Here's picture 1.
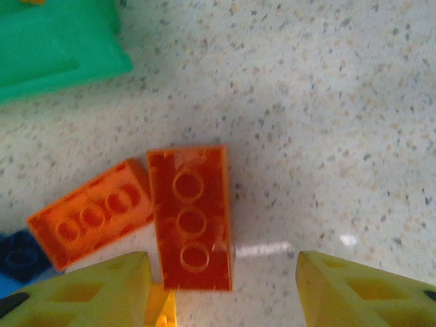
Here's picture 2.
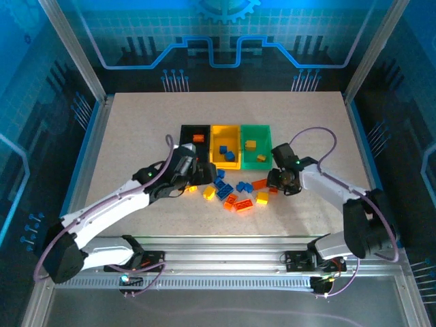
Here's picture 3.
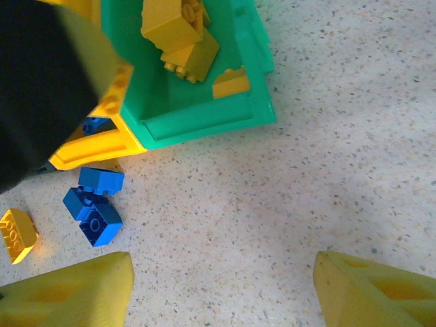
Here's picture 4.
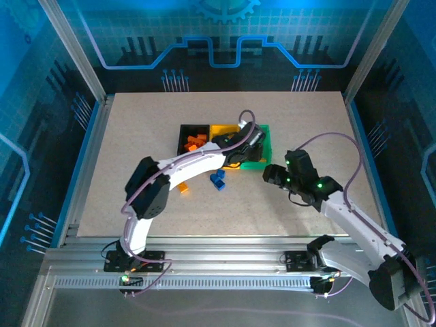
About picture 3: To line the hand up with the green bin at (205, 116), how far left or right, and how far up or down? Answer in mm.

left: 13 / up: 15

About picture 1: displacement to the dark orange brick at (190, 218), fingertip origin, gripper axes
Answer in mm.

left: 13 / up: 2 / forward: 24

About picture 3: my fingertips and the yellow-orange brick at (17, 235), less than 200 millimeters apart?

Nope.

